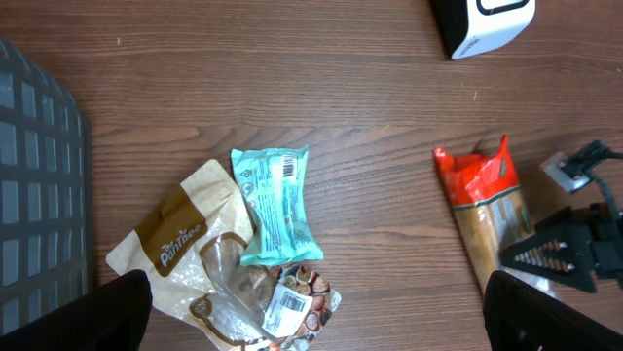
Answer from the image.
For the tool to point directly at the label seen at (x=288, y=308), does it move up or down in the camera picture?

Down.

Where along the depth axis is the teal packet seen at (x=269, y=170), counting from the camera?

~33.5 centimeters.

Quick one: is the teal packet seen at (x=269, y=170) leftward of the tool tip? Yes or no?

Yes.

How far ahead of the fingertips, along the gripper's axis, is the label seen at (x=288, y=308)?

~14.7 centimeters.

Do you need to move left to be aligned with the label seen at (x=288, y=308)? Yes or no?

Yes.

